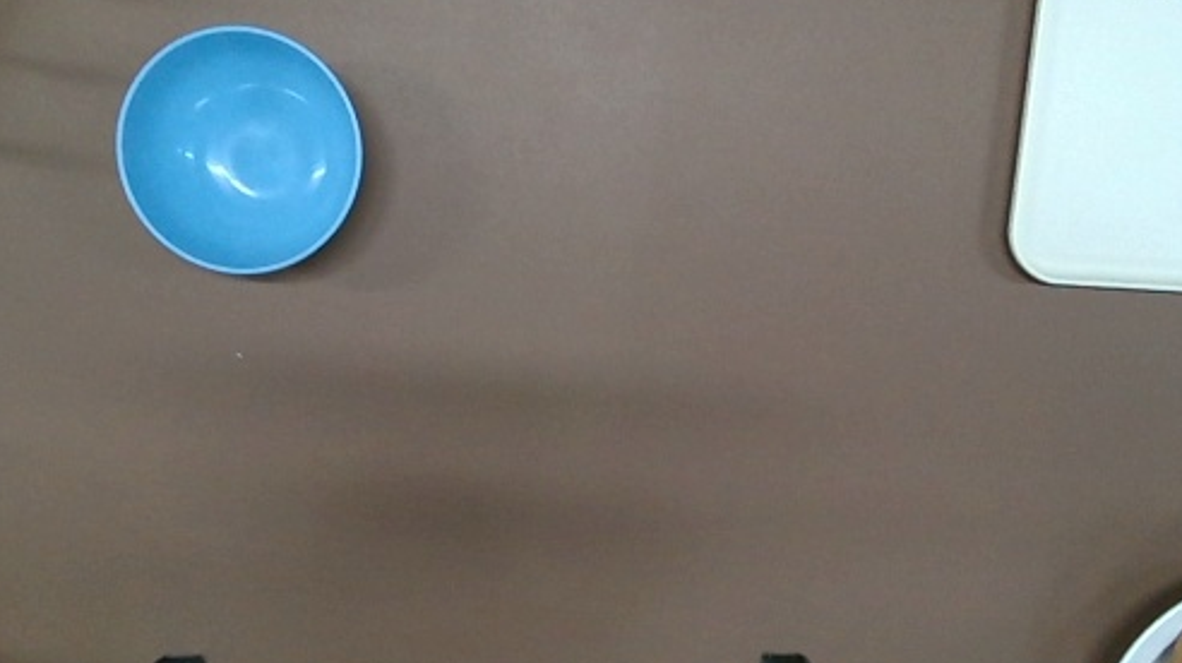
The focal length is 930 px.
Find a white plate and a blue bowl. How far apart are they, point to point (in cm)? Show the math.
White plate: pixel (1166, 133), depth ≈ 56.5 cm
Blue bowl: pixel (236, 130), depth ≈ 54.5 cm
Difference in the image plane ≈ 56.2 cm
Depth difference = 56.5 − 54.5 = 2.0 cm
Straight-line distance = √(difference in the image plane² + depth difference²) = √(56.2² + 2.0²) = 56.2 cm
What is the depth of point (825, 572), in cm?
60.4
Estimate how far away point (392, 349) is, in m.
0.578
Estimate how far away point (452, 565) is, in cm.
59.9
